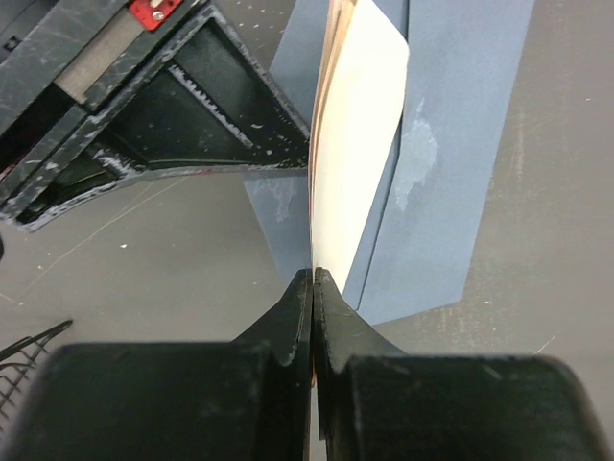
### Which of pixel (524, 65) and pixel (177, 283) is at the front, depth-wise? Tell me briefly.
Should be pixel (524, 65).

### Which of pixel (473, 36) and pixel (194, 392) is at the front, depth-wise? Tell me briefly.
Should be pixel (194, 392).

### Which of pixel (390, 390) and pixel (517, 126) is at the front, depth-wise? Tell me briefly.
Should be pixel (390, 390).

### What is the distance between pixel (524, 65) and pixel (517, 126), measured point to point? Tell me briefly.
roughly 0.037m

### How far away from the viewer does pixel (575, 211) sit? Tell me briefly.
It's roughly 0.244m from the lens.

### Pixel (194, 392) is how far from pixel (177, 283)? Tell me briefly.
Around 0.323m, point to point.

